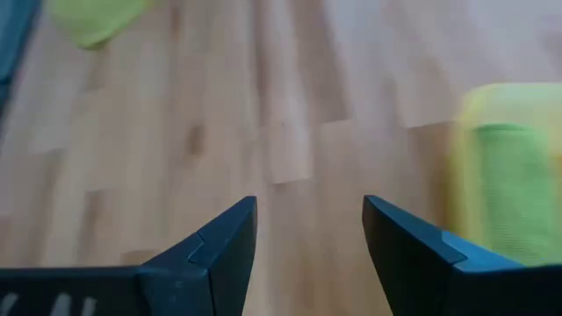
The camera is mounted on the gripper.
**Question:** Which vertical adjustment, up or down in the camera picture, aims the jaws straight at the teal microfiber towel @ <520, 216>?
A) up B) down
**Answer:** B

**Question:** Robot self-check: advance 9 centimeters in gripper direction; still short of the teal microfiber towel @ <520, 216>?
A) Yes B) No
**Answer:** B

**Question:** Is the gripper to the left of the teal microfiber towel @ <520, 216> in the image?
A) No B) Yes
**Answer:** B

